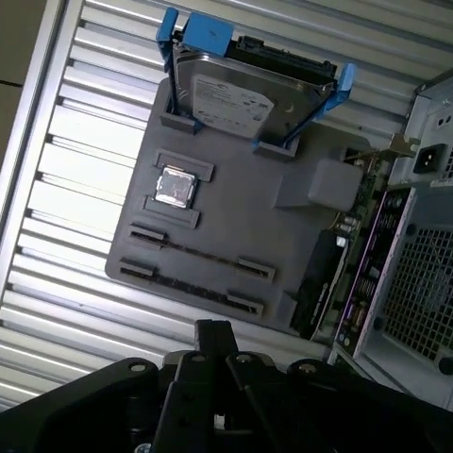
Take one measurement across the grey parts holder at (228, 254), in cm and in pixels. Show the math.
Real span: about 16.5 cm
Edges: (206, 308), (254, 148)
Span in pixels = sqrt((254 - 206)^2 + (308 - 148)^2) = 167 px
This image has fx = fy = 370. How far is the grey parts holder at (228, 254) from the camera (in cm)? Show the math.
Depth = focal length * real span / span in pixels = 370 * 16.5 / 167 = 36.6 cm
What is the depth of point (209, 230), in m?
0.37
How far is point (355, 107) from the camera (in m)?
0.37
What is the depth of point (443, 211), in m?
0.27
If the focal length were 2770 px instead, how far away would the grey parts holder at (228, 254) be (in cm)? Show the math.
Depth = focal length * real span / span in pixels = 2770 * 16.5 / 167 = 273.7 cm
